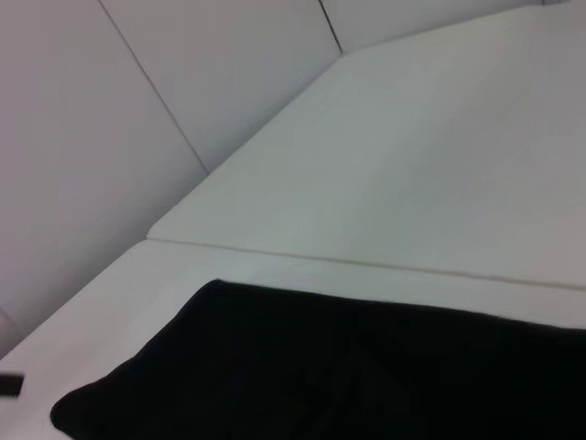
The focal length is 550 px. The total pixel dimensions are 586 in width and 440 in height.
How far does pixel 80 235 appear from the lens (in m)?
0.870

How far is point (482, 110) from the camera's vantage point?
2.225 feet

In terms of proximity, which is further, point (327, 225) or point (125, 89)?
point (125, 89)

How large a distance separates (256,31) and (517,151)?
24.52 inches

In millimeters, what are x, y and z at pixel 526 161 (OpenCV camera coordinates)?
(223, -58, 547)

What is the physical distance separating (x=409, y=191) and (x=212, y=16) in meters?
0.563

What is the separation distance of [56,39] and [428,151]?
56.1 centimetres

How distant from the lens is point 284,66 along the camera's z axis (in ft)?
3.565

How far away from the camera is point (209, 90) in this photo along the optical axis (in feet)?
3.258

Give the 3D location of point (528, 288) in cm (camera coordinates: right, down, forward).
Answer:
(16.9, 4.9, 41.2)

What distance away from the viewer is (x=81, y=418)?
0.530 meters

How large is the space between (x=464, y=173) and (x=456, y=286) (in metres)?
0.174

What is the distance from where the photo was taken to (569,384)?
0.333 m

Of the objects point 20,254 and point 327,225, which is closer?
point 327,225

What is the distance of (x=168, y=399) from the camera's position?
49.9 centimetres

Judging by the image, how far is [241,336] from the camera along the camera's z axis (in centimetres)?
52.4

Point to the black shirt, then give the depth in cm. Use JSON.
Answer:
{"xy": [348, 368], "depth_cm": 42.7}

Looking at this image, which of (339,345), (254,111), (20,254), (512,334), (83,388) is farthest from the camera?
(254,111)
